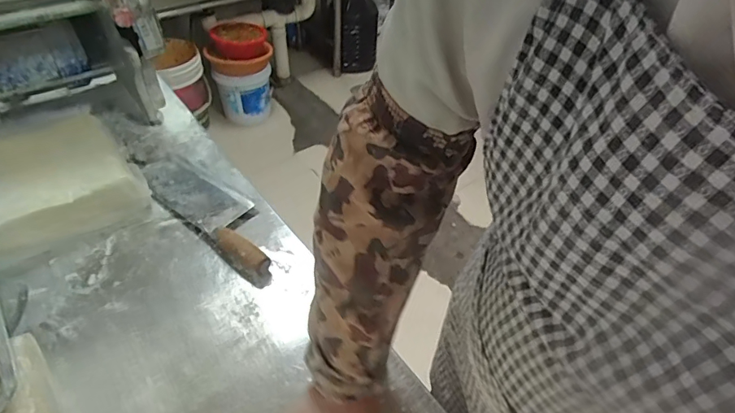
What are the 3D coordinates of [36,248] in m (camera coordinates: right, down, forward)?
(-0.475, 0.060, 0.672)

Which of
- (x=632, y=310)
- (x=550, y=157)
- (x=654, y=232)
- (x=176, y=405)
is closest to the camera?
(x=654, y=232)

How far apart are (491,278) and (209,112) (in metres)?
2.289

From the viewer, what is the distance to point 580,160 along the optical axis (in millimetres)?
197

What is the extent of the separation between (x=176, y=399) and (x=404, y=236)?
1.124 feet

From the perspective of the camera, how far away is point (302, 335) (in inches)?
23.67

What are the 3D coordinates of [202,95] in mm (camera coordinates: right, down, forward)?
(-865, -580, 2447)

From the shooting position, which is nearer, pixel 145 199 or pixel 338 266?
pixel 338 266

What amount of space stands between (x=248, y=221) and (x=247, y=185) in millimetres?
83

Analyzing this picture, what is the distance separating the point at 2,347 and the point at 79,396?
10.0 cm

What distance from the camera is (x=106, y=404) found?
0.529 meters

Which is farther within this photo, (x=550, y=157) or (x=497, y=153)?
(x=497, y=153)

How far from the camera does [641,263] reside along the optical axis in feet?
0.630

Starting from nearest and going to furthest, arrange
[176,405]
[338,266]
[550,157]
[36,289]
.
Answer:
[550,157] → [338,266] → [176,405] → [36,289]

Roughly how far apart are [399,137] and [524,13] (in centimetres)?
15.2

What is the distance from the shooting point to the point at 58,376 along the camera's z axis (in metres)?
0.542

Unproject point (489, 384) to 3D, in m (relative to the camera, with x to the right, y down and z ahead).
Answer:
(0.095, 0.139, 0.364)

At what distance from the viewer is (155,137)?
901 millimetres

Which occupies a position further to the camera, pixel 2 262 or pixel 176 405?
pixel 2 262

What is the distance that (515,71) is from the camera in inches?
9.77

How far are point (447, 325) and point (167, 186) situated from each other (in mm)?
512

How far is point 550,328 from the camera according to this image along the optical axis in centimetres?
26.8

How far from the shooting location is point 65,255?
681 millimetres
